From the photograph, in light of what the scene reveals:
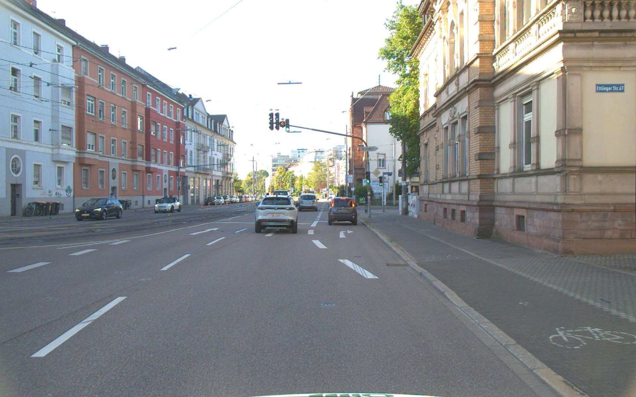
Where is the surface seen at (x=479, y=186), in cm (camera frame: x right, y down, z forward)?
(535, -30, 1830)

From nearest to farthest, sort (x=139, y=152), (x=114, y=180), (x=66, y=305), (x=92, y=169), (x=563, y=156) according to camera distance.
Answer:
1. (x=66, y=305)
2. (x=563, y=156)
3. (x=92, y=169)
4. (x=114, y=180)
5. (x=139, y=152)

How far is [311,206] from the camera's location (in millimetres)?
50466

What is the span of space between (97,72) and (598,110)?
5172 centimetres

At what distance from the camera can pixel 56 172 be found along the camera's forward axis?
46624 millimetres

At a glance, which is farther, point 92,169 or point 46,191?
point 92,169

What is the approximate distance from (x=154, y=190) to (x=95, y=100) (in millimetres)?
20563

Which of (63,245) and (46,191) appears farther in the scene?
(46,191)

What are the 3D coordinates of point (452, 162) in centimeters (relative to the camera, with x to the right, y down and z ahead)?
(545, -130, 2261)

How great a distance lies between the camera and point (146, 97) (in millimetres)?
68639

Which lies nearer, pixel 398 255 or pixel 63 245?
pixel 398 255

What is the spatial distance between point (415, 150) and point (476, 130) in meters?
18.4

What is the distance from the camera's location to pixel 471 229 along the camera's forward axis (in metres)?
19.0

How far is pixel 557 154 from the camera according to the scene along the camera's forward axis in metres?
13.4

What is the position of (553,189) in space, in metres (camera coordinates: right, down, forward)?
(5.83, -0.14, 13.54)

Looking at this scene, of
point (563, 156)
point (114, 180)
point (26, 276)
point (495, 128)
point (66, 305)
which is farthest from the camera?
point (114, 180)

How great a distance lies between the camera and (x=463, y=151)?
20.8 metres

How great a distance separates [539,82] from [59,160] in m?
42.3

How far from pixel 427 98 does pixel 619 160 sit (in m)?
19.9

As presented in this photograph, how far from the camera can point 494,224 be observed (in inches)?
708

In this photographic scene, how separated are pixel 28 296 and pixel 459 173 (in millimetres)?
16475

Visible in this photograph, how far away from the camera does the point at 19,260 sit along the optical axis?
1131cm

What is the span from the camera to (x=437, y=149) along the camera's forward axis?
2542cm
